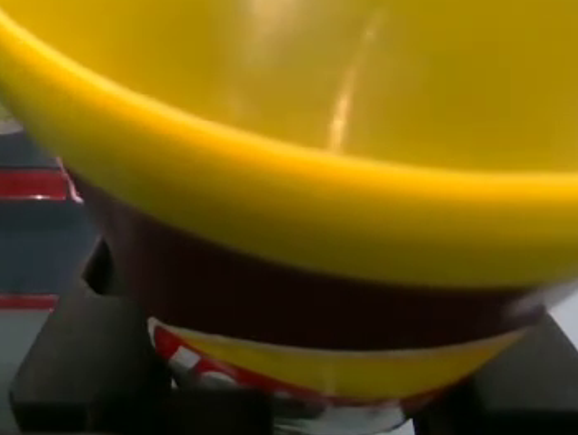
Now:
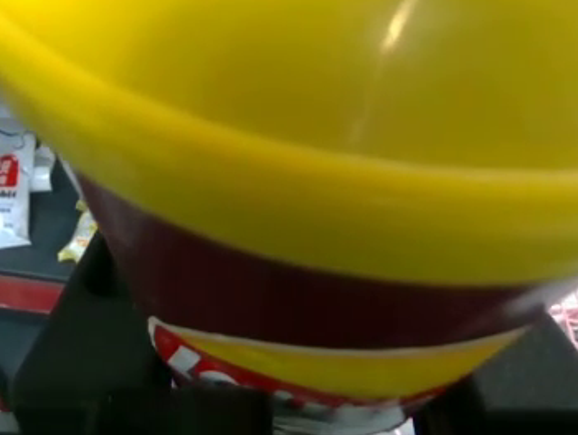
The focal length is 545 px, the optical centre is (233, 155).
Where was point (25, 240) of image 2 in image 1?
out of view
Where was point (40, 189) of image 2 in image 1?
out of view
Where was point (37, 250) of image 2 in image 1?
out of view
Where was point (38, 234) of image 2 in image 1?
out of view
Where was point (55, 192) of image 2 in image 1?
out of view
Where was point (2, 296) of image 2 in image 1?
out of view
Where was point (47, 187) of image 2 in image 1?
out of view
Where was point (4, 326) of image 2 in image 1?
out of view
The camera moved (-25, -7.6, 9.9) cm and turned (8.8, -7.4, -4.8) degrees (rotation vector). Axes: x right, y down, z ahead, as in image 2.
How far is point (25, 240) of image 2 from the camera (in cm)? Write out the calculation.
Match in image 1: out of view, so can't triangulate
Depth by eye ≈ 66.2 cm
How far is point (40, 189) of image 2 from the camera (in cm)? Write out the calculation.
Match in image 1: out of view, so can't triangulate
Depth by eye ≈ 69.5 cm
